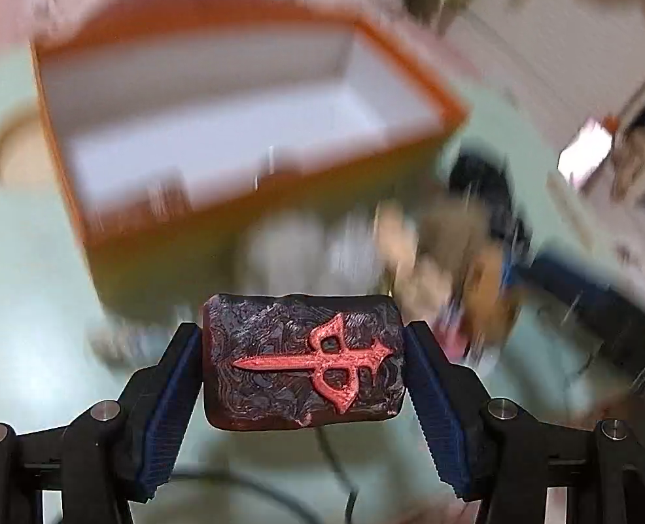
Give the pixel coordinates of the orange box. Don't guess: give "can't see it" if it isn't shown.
x=171, y=253
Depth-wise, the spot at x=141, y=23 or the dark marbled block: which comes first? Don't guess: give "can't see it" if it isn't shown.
The dark marbled block.
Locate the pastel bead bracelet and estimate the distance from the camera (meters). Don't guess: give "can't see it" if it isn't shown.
can't see it
